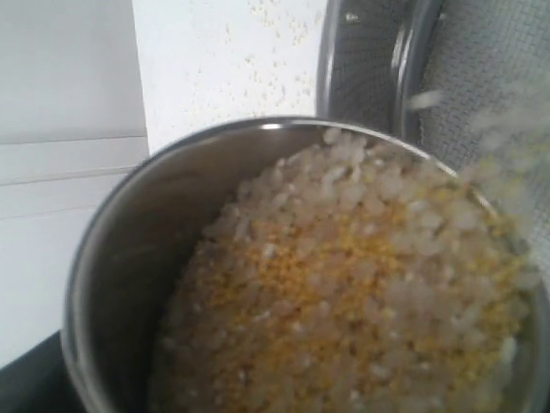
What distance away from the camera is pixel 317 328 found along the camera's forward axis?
0.267 feet

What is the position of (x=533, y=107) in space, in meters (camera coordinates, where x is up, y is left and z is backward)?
(0.033, -0.087, -0.159)

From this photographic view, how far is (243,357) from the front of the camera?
81 mm

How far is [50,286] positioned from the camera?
2.681 feet

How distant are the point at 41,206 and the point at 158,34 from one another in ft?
1.659

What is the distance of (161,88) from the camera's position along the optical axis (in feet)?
1.417

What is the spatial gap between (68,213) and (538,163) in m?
0.809

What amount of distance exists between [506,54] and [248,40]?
0.580ft

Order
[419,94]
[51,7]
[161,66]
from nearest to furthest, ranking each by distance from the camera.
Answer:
[419,94] → [161,66] → [51,7]

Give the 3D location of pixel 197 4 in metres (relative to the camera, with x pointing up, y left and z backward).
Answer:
(0.150, 0.058, -0.349)

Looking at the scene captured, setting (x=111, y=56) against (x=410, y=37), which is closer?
(x=410, y=37)

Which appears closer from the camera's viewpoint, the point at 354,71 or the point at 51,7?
the point at 354,71

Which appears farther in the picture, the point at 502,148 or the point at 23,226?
the point at 23,226

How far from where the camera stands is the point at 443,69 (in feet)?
0.602

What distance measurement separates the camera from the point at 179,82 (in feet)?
1.299

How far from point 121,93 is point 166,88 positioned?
50.2cm

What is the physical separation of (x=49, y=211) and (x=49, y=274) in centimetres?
10.7

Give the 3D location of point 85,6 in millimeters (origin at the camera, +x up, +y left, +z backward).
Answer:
(344, 326, -812)

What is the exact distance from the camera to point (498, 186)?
16.9 centimetres

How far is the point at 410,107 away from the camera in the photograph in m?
0.190

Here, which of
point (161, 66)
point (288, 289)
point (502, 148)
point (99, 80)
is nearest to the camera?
point (288, 289)

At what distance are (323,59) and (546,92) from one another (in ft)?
0.247

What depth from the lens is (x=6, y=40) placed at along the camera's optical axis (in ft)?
2.440
